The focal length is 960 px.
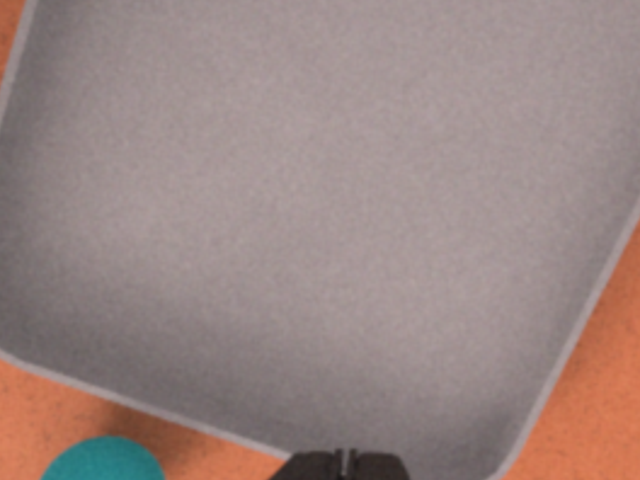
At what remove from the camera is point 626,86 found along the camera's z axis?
0.961 feet

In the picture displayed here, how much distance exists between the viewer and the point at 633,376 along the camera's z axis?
1.091 feet

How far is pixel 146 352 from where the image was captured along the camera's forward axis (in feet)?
1.132

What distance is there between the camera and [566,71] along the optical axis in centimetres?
29.4

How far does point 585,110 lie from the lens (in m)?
0.297

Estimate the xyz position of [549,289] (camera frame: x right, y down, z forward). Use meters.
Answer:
(0.078, 0.017, 0.321)

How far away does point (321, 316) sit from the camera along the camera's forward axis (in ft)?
1.094

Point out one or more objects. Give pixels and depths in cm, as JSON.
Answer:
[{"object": "tray", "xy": [350, 88], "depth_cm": 30.4}]

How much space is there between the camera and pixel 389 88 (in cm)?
30.2

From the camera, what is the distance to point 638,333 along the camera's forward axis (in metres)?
0.326
